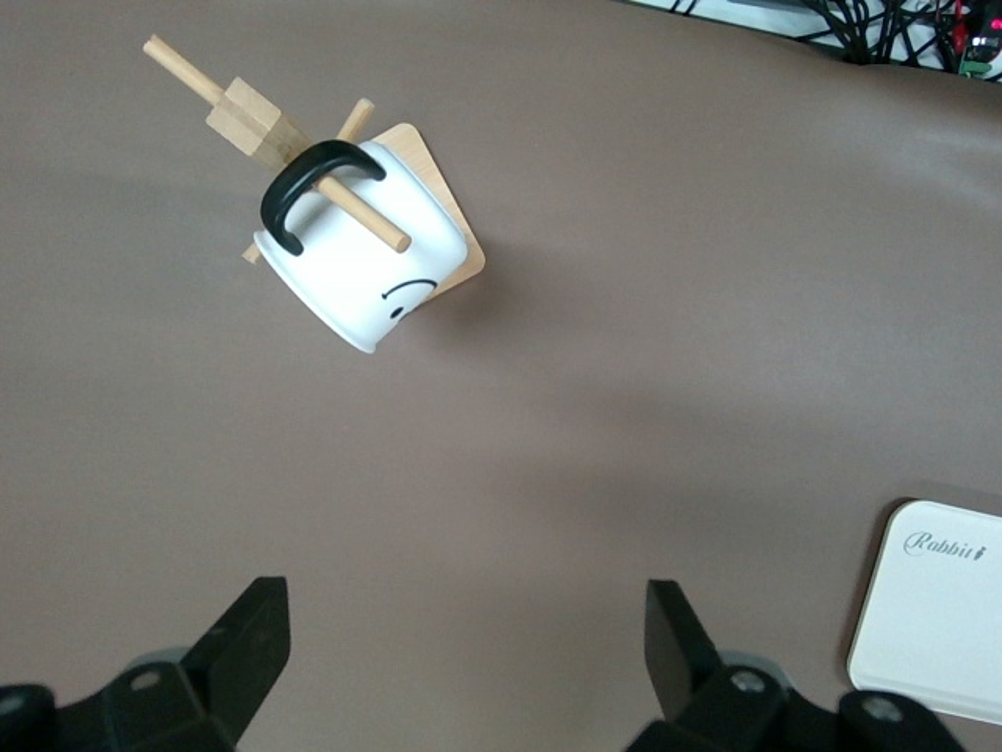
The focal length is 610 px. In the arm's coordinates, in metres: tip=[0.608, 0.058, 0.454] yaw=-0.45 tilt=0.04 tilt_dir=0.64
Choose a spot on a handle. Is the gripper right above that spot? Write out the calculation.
Handle: pixel (329, 155)
Spot straight below the gripper: (489, 418)
Gap right in the picture ≈ -0.068 m
Gap up in the picture ≈ 0.164 m
Picture right, in the arm's axes = (cos(yaw), sin(yaw)) = (cos(-0.45), sin(-0.45)) = (0.900, -0.435)
Picture up, in the arm's axes = (-sin(yaw), cos(yaw)) = (0.435, 0.900)
Move = gap right · picture right + gap up · picture up = -0.068 · (0.900, -0.435) + 0.164 · (0.435, 0.900) = (0.010, 0.177) m
Goal = tip + move = (0.608, 0.058) + (0.010, 0.177) = (0.618, 0.235) m
Length of the move = √(0.010² + 0.177²) = 0.177 m
Lined up (within 0.02 m)? 0.177 ≥ 0.02, so no
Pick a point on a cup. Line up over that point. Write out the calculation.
Cup: pixel (353, 281)
Spot straight below the gripper: (489, 418)
Gap right in the picture ≈ -0.066 m
Gap up in the picture ≈ 0.108 m
Picture right, in the arm's axes = (cos(yaw), sin(yaw)) = (cos(-0.45), sin(-0.45)) = (0.900, -0.435)
Picture up, in the arm's axes = (-sin(yaw), cos(yaw)) = (0.435, 0.900)
Move = gap right · picture right + gap up · picture up = -0.066 · (0.900, -0.435) + 0.108 · (0.435, 0.900) = (-0.012, 0.126) m
Goal = tip + move = (0.608, 0.058) + (-0.012, 0.126) = (0.596, 0.184) m
Length of the move = √((-0.012)² + 0.126²) = 0.127 m
Already lined up (within 0.02 m)? 0.127 ≥ 0.02, so no
